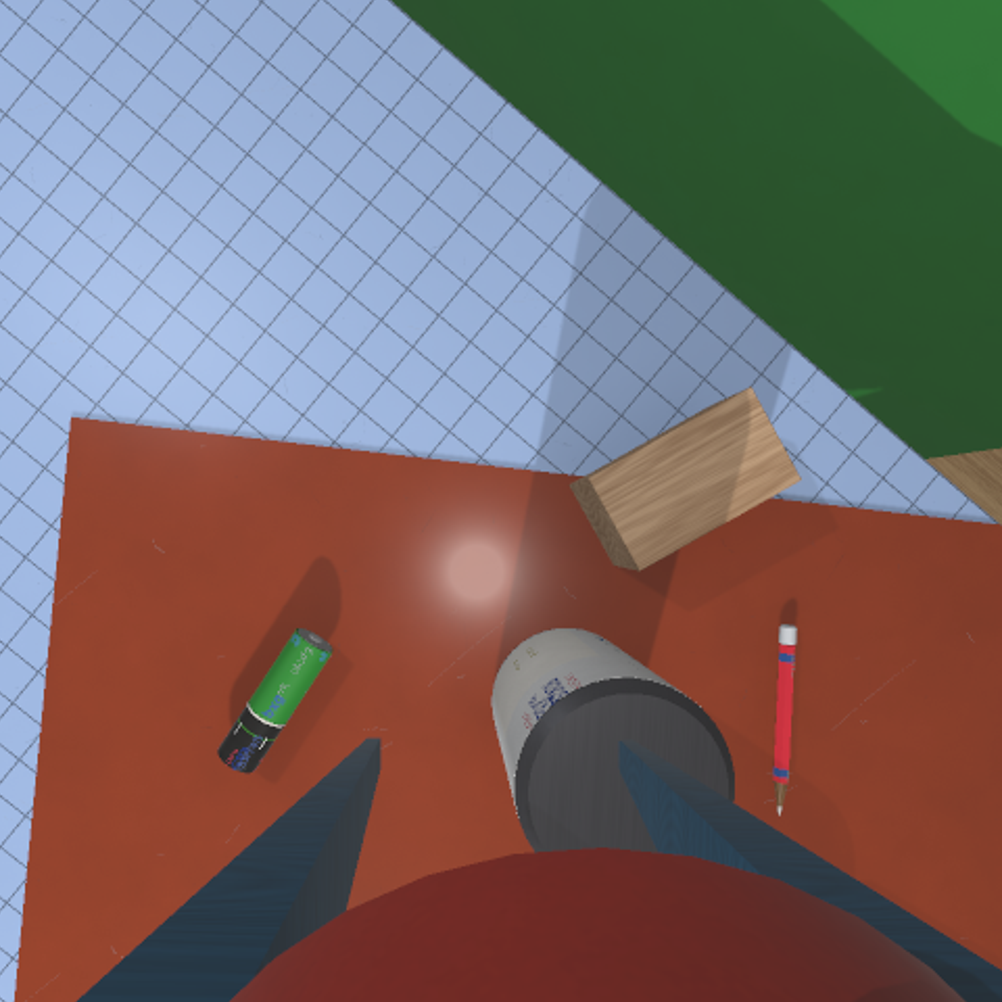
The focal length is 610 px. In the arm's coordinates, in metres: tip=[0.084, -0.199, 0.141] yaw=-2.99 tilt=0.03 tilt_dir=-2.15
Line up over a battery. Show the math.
Battery: at (274, 700)
Where the gripper would land: (472, 637)
Offset right in the image ≈ -0.094 m
Offset up in the image ≈ -0.027 m
Image right, in the arm's axes = (cos(yaw), sin(yaw)) = (cos(-2.99), sin(-2.99)) = (-0.989, -0.151)
Image up, in the arm's axes = (-sin(yaw), cos(yaw)) = (0.151, -0.989)
Move = offset right * image right + offset up * image up = -0.094 * (-0.989, -0.151) + (-0.027) * (0.151, -0.989) = (0.089, 0.041) m
Target = tip + move = (0.084, -0.199) + (0.089, 0.041) = (0.173, -0.158) m
Length of the move = sqrt(0.089^2 + 0.041^2) = 0.098 m
Lined up before moving (within 0.02 m)? 0.098 >= 0.02, so no
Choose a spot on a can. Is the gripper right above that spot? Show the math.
Can: at (581, 733)
Where the gripper would land: (472, 637)
Offset right in the image ≈ 0.031 m
Offset up in the image ≈ -0.012 m
Image right, in the arm's axes = (cos(yaw), sin(yaw)) = (cos(-2.99), sin(-2.99)) = (-0.989, -0.151)
Image up, in the arm's axes = (-sin(yaw), cos(yaw)) = (0.151, -0.989)
Move = offset right * image right + offset up * image up = 0.031 * (-0.989, -0.151) + (-0.012) * (0.151, -0.989) = (-0.032, 0.007) m
Target = tip + move = (0.084, -0.199) + (-0.032, 0.007) = (0.052, -0.192) m
Length of the move = sqrt((-0.032)^2 + 0.007^2) = 0.033 m
Lined up (within 0.02 m)? 0.033 >= 0.02, so no
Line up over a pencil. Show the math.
Pencil: at (783, 710)
Where the gripper would land: (472, 637)
Offset right in the image ≈ 0.155 m
Offset up in the image ≈ -0.035 m
Image right, in the arm's axes = (cos(yaw), sin(yaw)) = (cos(-2.99), sin(-2.99)) = (-0.989, -0.151)
Image up, in the arm's axes = (-sin(yaw), cos(yaw)) = (0.151, -0.989)
Move = offset right * image right + offset up * image up = 0.155 * (-0.989, -0.151) + (-0.035) * (0.151, -0.989) = (-0.159, 0.011) m
Target = tip + move = (0.084, -0.199) + (-0.159, 0.011) = (-0.075, -0.188) m
Length of the move = sqrt((-0.159)^2 + 0.011^2) = 0.159 m
Lined up before moving (within 0.02 m)? 0.159 >= 0.02, so no
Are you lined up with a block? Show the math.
Block: at (685, 481)
Where the gripper would land: (472, 637)
Offset right in the image ≈ 0.090 m
Offset up in the image ≈ 0.076 m
Image right, in the arm's axes = (cos(yaw), sin(yaw)) = (cos(-2.99), sin(-2.99)) = (-0.989, -0.151)
Image up, in the arm's axes = (-sin(yaw), cos(yaw)) = (0.151, -0.989)
Move = offset right * image right + offset up * image up = 0.090 * (-0.989, -0.151) + 0.076 * (0.151, -0.989) = (-0.078, -0.089) m
Target = tip + move = (0.084, -0.199) + (-0.078, -0.089) = (0.006, -0.288) m
Length of the move = sqrt((-0.078)^2 + (-0.089)^2) = 0.118 m
Lined up (within 0.02 m)? 0.118 >= 0.02, so no
